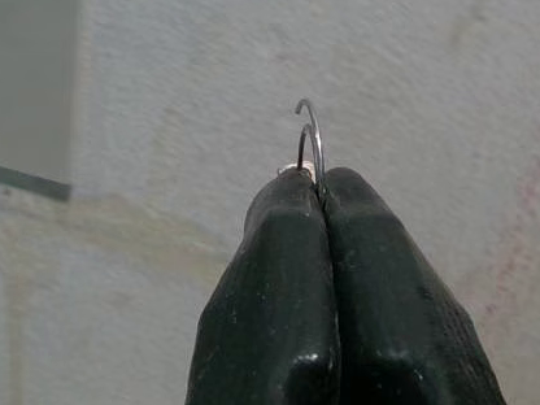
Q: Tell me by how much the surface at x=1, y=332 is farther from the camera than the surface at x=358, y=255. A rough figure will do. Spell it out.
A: twenty-four centimetres
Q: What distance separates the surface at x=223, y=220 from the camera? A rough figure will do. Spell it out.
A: twenty-five centimetres
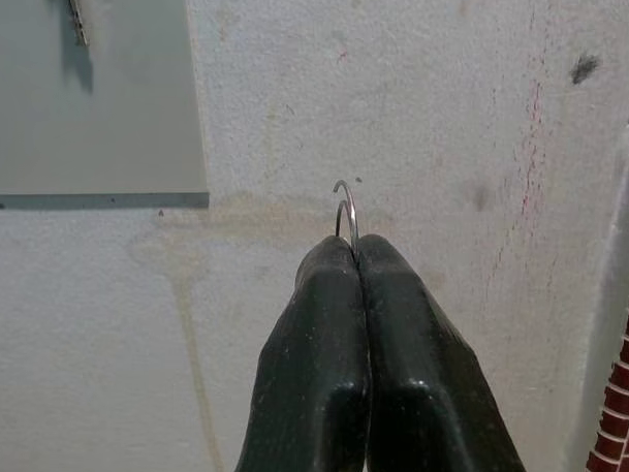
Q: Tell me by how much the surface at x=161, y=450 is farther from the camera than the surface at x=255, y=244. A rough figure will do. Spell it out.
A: eight centimetres
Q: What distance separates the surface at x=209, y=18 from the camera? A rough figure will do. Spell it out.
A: twenty-three centimetres
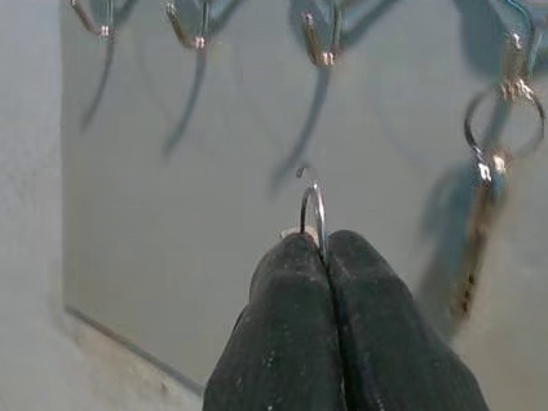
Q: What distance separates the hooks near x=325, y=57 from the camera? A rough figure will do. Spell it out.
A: eighteen centimetres
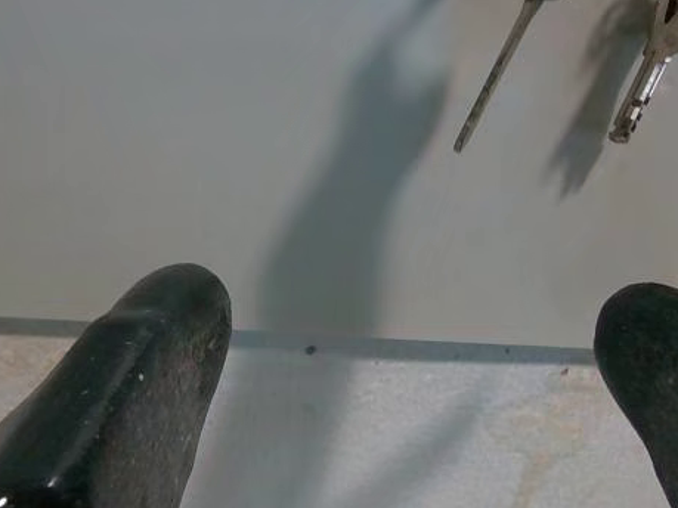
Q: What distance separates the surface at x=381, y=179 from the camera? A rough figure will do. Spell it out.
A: twenty centimetres
